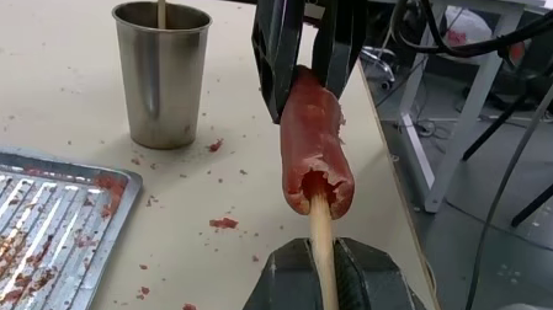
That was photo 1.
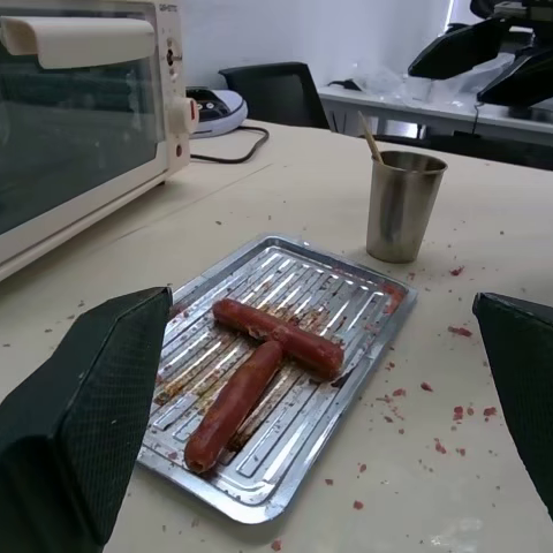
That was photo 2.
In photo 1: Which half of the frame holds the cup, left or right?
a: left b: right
a
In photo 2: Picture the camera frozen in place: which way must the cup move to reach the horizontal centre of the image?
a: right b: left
b
